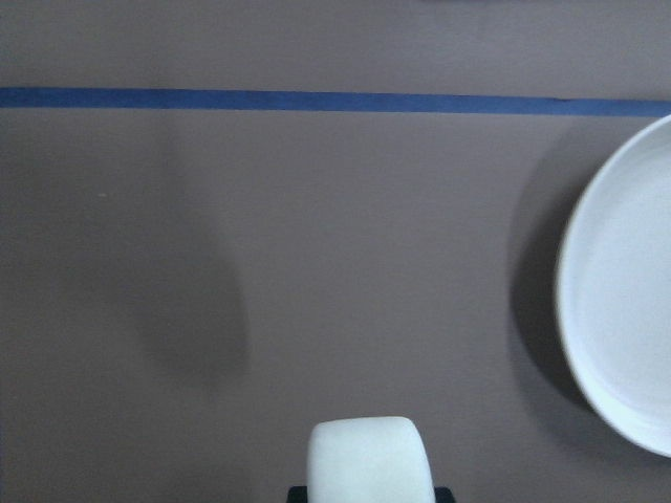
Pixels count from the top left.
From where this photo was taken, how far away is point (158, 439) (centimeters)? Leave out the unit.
24.5
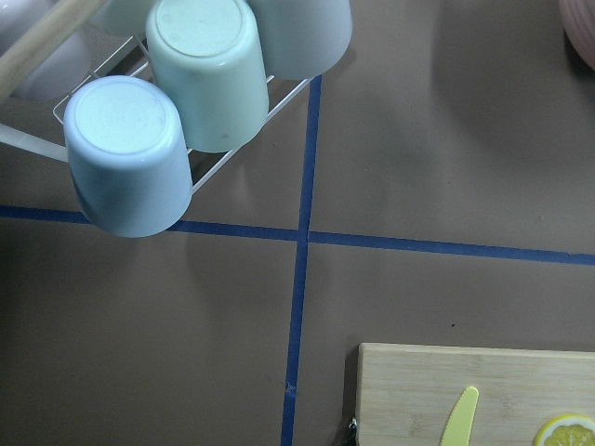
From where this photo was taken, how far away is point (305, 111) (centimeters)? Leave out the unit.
36.9
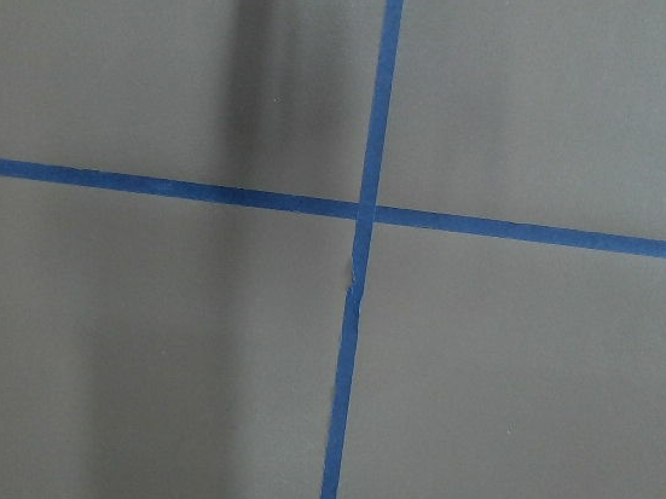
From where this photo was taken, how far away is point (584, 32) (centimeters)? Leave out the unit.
33.1
